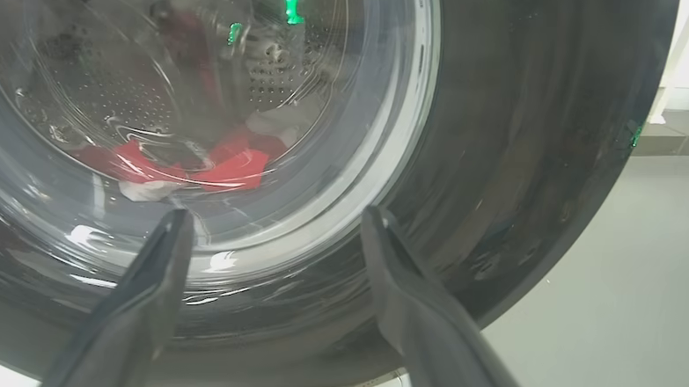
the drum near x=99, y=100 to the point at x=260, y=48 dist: 14 cm
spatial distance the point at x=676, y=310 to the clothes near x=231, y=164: 90 cm
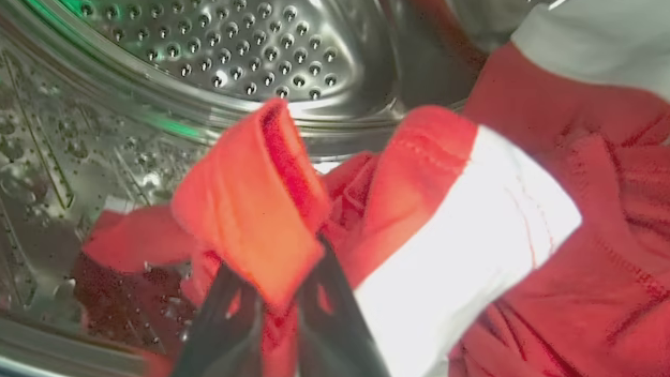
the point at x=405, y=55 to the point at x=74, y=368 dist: 32 cm
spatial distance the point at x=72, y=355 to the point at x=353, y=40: 30 cm
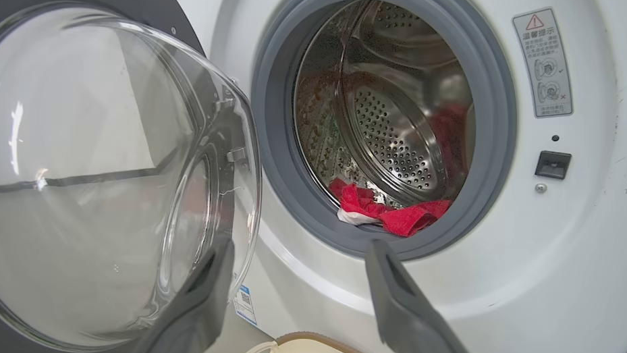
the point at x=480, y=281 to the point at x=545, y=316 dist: 7 cm
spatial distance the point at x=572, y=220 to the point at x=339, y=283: 31 cm
